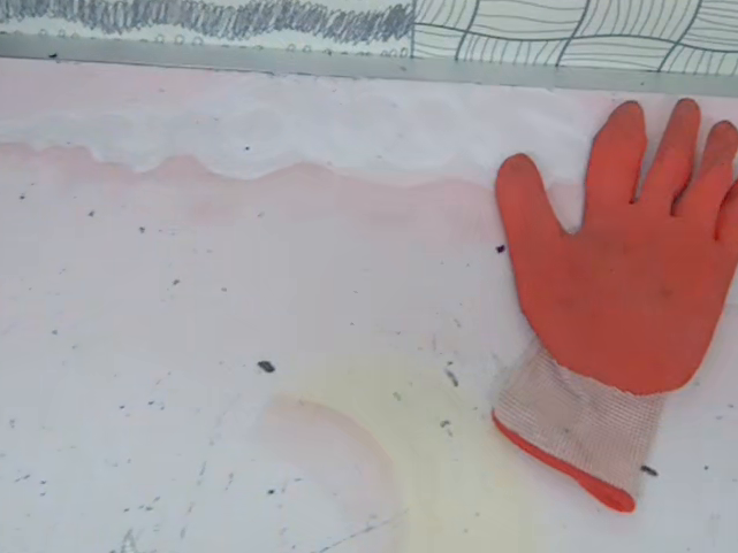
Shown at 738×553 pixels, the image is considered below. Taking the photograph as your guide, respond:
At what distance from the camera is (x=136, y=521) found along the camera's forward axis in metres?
0.347

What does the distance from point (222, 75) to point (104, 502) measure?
9.83 inches

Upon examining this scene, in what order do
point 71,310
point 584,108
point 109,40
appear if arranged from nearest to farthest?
point 71,310, point 584,108, point 109,40

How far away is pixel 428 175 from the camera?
44.2cm

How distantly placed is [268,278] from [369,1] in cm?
18.7

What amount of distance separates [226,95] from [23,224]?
135 mm

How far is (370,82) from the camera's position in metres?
0.480

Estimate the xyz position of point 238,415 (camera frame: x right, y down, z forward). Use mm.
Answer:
(-59, 58, 370)

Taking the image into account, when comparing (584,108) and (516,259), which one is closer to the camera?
(516,259)

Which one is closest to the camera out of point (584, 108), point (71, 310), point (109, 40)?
point (71, 310)

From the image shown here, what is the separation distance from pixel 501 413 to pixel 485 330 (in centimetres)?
4.4

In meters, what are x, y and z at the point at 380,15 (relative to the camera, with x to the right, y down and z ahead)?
(0.008, -0.159, 0.488)

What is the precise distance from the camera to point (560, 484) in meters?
0.351

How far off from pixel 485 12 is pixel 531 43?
0.040 m

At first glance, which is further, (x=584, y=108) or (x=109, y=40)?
(x=109, y=40)

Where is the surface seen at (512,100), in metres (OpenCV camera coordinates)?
(0.090, -0.104, 0.472)

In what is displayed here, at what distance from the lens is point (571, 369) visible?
36.8cm

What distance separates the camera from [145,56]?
1.686 ft

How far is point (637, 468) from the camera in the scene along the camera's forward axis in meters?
0.348

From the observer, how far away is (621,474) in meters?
0.345

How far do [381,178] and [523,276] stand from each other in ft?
0.327

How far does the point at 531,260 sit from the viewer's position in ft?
1.309
